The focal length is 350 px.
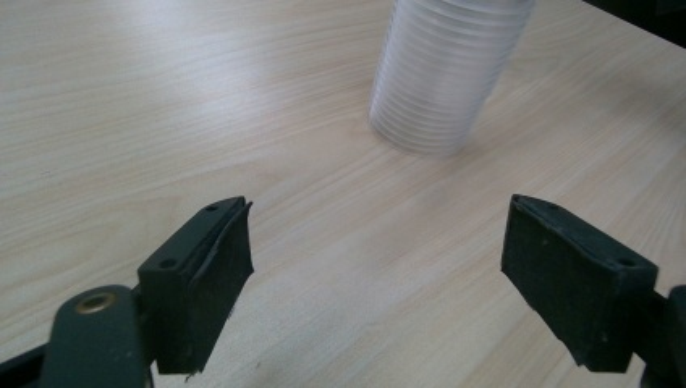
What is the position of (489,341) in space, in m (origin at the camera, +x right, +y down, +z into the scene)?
(0.066, 0.066, 0.157)

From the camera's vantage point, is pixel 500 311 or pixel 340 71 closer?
pixel 500 311

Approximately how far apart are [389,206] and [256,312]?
90mm

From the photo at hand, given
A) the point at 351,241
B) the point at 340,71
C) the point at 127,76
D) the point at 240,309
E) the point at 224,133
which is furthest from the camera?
the point at 340,71

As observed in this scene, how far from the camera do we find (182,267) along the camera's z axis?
65 millimetres

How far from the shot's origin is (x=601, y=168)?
0.246m

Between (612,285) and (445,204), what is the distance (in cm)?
14.2

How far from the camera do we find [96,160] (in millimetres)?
188

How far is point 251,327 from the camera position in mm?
146

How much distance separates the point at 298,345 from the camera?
0.145m

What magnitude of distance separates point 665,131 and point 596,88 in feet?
0.216

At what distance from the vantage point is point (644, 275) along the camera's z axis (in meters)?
0.062

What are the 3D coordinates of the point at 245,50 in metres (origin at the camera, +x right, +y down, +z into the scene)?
(-0.077, -0.113, 0.275)

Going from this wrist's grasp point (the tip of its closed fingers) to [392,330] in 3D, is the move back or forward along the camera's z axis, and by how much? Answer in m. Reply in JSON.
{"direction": "forward", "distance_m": 0.040}

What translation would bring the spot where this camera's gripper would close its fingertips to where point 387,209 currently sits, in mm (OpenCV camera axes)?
(15, 1, 82)

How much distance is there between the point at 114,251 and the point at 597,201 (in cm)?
27.7

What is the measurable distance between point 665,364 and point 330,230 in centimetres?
13.7

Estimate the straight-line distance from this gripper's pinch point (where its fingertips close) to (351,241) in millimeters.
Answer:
68

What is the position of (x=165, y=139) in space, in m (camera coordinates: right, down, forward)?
(-0.104, -0.032, 0.204)

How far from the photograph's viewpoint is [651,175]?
250mm

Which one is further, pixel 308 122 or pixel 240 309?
pixel 308 122

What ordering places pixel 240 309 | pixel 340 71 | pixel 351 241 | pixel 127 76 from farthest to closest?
pixel 340 71, pixel 127 76, pixel 351 241, pixel 240 309

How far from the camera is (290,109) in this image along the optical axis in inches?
9.38

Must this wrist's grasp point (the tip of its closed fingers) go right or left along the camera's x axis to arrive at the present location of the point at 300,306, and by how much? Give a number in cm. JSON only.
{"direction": "left", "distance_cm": 2.9}

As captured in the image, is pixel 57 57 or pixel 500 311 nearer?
pixel 500 311

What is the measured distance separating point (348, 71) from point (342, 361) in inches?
8.37

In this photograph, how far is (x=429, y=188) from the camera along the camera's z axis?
8.27 inches
